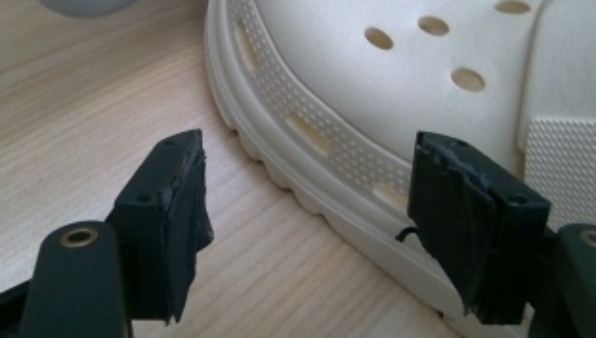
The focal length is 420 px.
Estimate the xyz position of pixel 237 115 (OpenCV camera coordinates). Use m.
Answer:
(-0.023, -0.021, 0.157)

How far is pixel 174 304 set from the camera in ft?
0.249

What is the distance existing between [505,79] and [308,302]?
9.9 centimetres

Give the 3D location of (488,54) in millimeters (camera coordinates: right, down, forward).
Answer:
(52, -32, 117)

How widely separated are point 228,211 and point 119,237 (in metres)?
0.088

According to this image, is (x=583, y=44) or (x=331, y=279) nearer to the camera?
(x=583, y=44)

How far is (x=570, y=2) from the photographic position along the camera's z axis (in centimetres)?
10.8

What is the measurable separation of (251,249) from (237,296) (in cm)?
1.8

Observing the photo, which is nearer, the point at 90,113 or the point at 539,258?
the point at 539,258

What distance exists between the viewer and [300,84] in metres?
0.133

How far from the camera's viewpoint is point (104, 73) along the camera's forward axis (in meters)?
0.164

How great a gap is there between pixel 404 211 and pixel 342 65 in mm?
51

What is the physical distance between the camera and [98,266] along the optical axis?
0.197 feet

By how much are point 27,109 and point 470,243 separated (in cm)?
15.8

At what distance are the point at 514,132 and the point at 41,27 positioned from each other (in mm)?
179

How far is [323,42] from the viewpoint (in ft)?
0.417

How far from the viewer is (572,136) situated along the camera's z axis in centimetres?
9.9

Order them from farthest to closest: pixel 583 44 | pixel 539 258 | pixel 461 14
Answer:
pixel 461 14 → pixel 583 44 → pixel 539 258

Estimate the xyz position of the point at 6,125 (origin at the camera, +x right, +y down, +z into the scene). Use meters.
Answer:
(-0.110, -0.017, 0.148)

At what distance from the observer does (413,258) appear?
143 mm

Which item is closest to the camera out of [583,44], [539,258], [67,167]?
[539,258]

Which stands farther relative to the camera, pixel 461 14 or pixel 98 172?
pixel 98 172

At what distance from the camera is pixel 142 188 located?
0.075 metres
